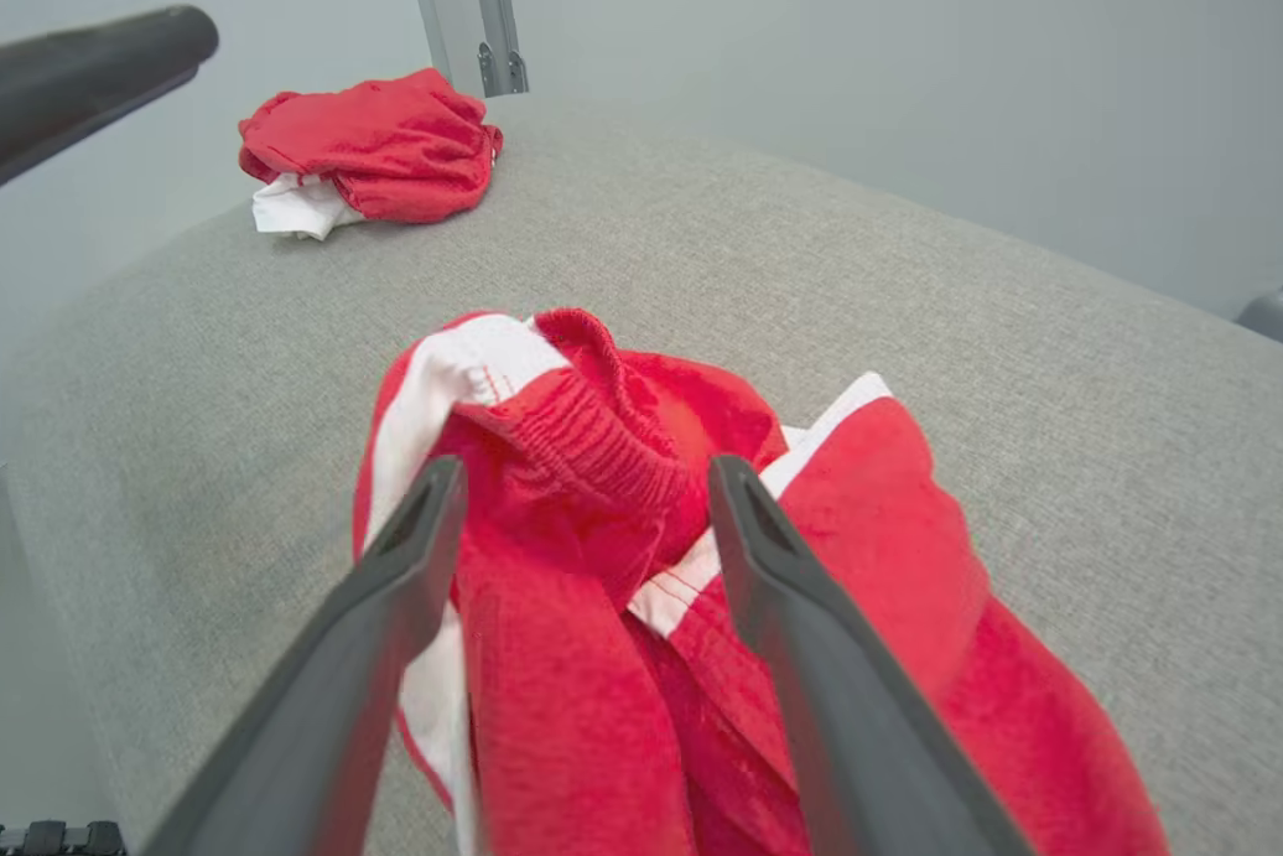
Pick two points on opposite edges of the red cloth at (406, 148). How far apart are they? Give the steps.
Real size ≈ 17.2 cm
Edge pixels: (250, 174), (500, 133)
Size in the image = sqrt((500 - 250)^2 + (174 - 133)^2) = 253 px
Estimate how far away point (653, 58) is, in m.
0.812
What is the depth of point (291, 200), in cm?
38.8
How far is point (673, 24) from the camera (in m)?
0.759
